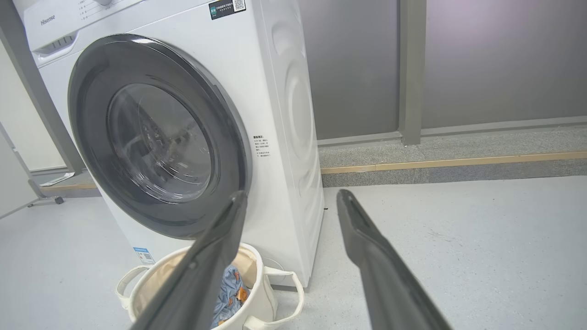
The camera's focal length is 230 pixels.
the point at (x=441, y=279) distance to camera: 25 inches
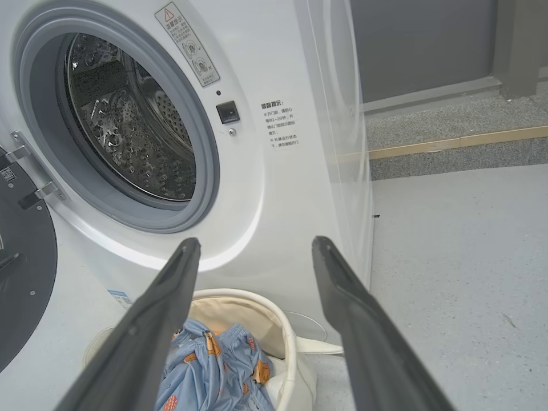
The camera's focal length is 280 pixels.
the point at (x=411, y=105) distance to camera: 41 inches
